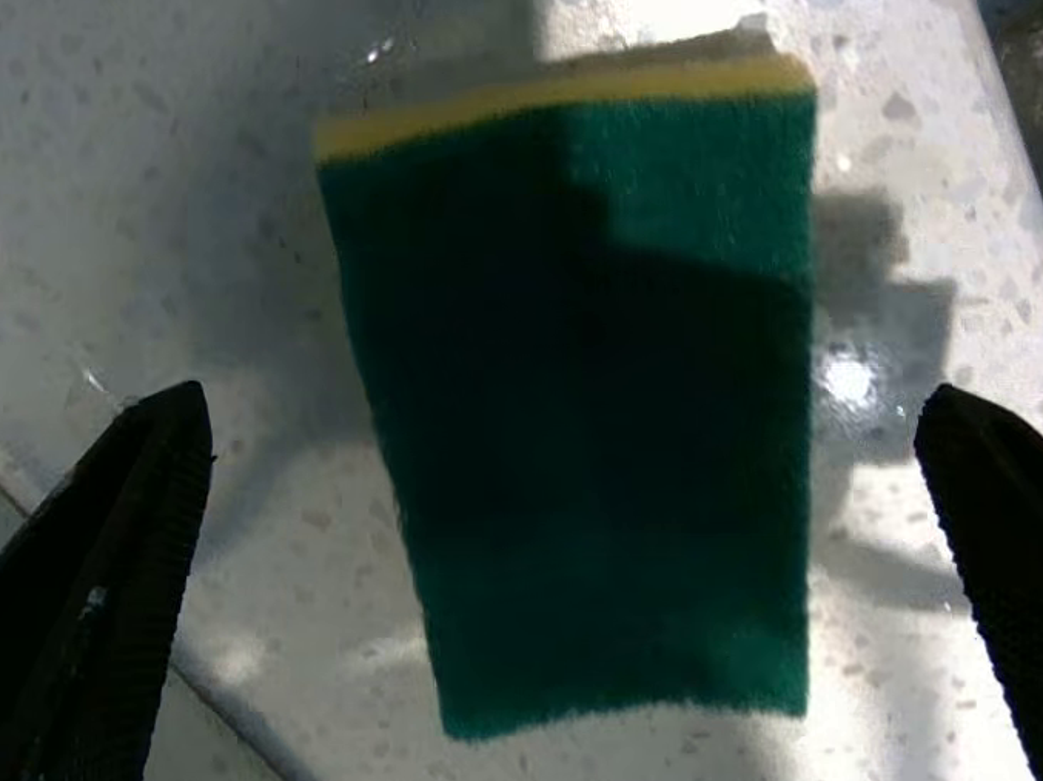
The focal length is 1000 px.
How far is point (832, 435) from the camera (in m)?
0.15
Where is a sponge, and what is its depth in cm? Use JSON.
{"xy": [586, 405], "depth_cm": 13.0}
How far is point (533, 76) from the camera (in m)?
0.12
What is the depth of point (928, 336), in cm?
14.0
